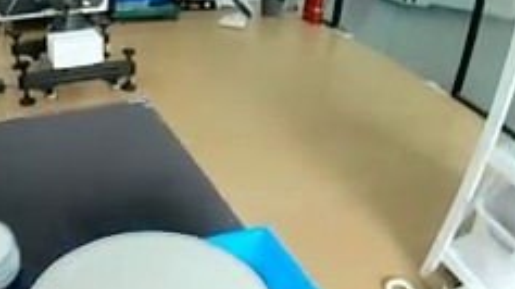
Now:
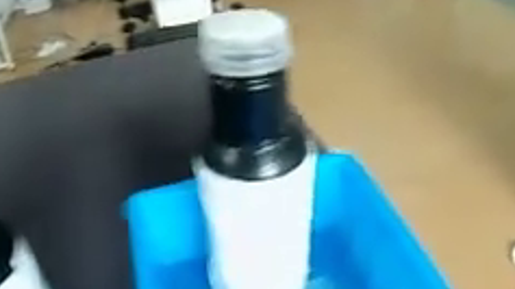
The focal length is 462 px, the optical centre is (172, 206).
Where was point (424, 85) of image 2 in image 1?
[304, 134]
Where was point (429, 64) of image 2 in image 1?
[309, 113]
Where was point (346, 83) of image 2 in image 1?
[229, 131]
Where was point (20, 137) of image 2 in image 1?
out of view
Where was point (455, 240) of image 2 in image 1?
[333, 278]
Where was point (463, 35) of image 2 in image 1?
[345, 86]
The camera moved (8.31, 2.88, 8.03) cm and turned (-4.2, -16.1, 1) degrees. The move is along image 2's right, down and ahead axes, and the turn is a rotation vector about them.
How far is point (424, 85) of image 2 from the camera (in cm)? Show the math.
Same point in image 1: (304, 134)
Lens distortion: too large to triangulate
Depth by eye ≈ 195.5 cm
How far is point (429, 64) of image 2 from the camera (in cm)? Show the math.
Same point in image 1: (309, 113)
Lens distortion: too large to triangulate
Depth by eye ≈ 210.6 cm
